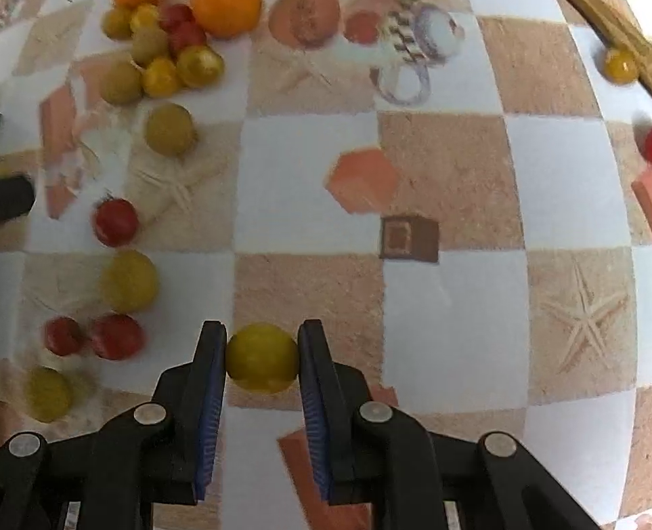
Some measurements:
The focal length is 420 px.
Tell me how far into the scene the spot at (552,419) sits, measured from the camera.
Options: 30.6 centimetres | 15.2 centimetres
15.2 centimetres
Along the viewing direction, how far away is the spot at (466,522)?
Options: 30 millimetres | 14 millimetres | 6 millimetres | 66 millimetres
66 millimetres
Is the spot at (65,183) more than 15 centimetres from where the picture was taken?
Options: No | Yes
Yes
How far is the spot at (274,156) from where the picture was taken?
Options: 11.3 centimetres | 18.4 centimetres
18.4 centimetres
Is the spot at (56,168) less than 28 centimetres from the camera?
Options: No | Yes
Yes
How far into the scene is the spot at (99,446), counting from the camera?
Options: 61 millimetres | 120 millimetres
61 millimetres
